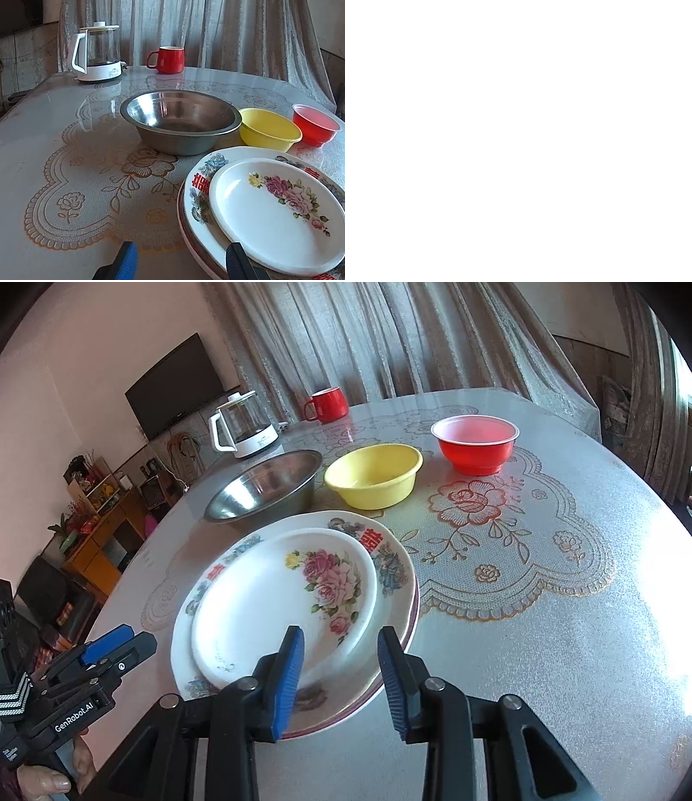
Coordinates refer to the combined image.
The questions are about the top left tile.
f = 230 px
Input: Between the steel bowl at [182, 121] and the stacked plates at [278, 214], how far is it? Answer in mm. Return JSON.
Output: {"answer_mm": 219}
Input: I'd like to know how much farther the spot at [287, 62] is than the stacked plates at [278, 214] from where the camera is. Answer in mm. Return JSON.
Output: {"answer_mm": 1390}
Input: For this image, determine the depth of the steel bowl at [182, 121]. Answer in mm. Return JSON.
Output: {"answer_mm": 375}
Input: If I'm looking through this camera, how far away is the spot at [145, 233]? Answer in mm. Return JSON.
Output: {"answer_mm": 197}
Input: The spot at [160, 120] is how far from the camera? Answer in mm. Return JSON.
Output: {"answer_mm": 365}
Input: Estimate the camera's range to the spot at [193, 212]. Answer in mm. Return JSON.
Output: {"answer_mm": 173}
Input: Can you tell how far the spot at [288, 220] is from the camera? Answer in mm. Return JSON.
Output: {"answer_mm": 200}
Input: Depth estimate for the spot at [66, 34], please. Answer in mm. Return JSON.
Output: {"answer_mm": 1560}
